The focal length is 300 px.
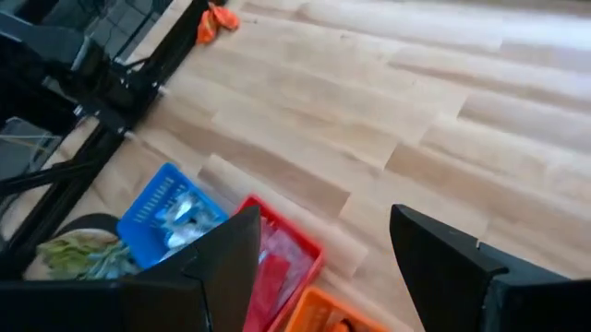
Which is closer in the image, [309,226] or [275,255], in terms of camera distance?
[275,255]

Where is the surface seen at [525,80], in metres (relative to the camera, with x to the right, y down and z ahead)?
(0.248, -0.095, 0.327)

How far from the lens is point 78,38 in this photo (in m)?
0.461

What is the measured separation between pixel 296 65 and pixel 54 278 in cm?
45.7

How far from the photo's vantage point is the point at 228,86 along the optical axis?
517mm

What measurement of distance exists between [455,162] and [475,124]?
50 mm

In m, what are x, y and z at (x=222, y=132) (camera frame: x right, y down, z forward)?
(-0.127, -0.055, 0.479)

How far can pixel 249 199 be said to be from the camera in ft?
1.106

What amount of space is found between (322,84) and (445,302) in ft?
1.296

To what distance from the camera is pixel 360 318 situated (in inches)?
9.80

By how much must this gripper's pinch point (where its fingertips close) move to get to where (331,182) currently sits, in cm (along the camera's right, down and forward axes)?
(2.6, 0.1, 26.1)

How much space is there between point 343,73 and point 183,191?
28.7 cm

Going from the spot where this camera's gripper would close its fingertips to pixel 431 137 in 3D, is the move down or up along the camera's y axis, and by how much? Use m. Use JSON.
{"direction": "up", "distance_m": 0.052}

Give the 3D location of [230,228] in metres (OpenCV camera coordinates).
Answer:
(-0.020, 0.017, 0.083)

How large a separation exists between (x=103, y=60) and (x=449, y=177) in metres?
0.553

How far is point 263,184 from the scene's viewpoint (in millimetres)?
408

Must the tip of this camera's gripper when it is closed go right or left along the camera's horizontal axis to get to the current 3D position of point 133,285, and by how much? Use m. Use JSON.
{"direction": "left", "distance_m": 0.032}

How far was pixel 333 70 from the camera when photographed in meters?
0.439

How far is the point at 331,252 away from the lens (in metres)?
0.336

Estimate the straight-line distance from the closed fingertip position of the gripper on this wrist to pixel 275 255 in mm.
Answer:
218

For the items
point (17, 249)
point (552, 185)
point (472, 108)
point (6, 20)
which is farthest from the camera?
point (17, 249)

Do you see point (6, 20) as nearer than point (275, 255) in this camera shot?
No

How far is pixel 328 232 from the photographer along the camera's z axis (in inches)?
13.63

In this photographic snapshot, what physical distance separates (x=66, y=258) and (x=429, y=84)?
0.503m

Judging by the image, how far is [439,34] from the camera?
15.46 inches

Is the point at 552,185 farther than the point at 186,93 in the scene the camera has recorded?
No

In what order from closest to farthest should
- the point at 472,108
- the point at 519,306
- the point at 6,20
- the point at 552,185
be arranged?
1. the point at 519,306
2. the point at 552,185
3. the point at 472,108
4. the point at 6,20
